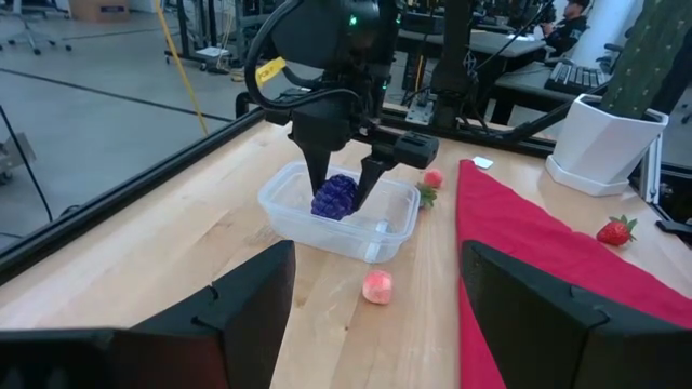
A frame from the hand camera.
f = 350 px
<question>Would a 2 inches slot accommodate the pink fruit widthwise? True or false?</question>
<answer>true</answer>
<question>Camera distance of the pink fruit? No need to be exact.</question>
<answer>13 inches</answer>
